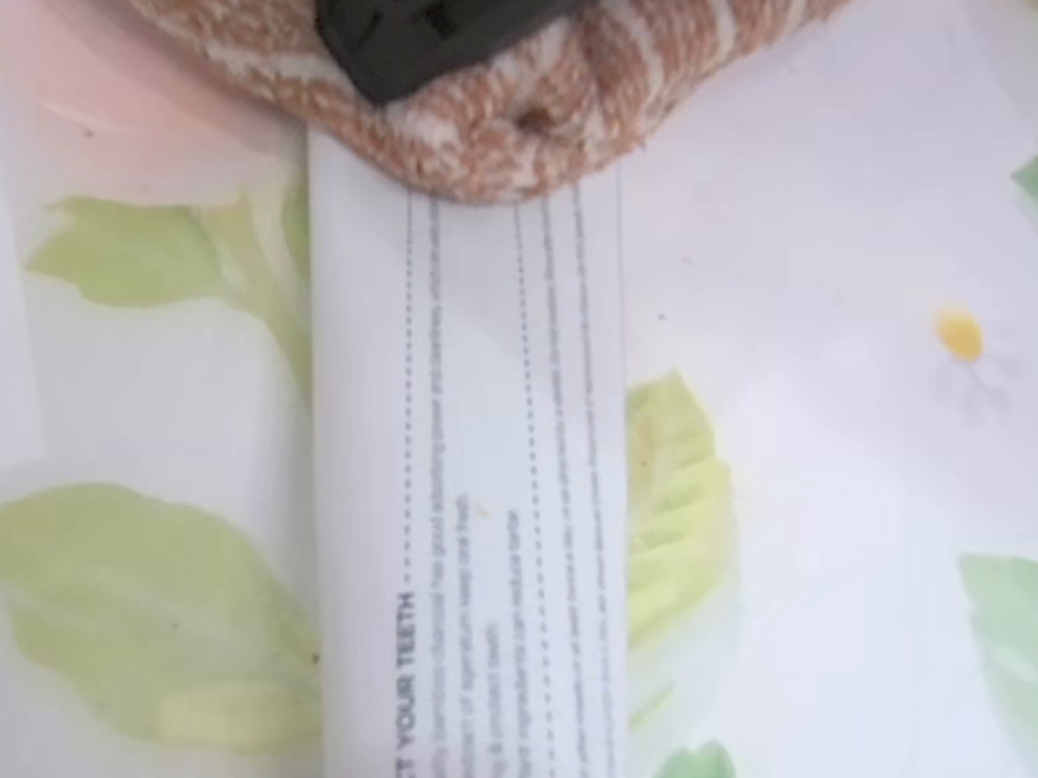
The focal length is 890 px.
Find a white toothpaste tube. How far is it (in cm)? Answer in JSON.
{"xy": [465, 303], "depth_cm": 11.7}
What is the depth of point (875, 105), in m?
0.14
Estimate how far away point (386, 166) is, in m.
0.12
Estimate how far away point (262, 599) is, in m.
0.11
